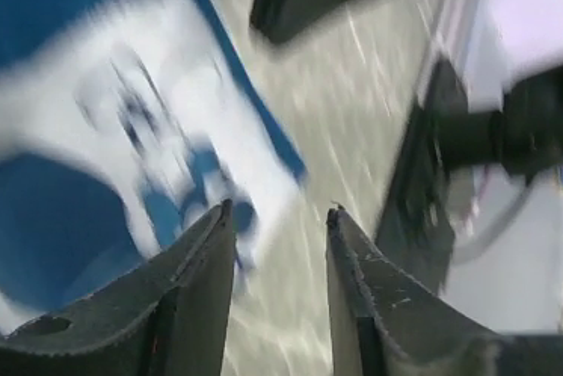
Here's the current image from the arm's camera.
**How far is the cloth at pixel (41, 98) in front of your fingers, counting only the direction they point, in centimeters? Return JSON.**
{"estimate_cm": 8.0}

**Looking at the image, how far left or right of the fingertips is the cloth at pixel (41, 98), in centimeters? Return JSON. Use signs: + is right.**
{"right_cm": -9.7}

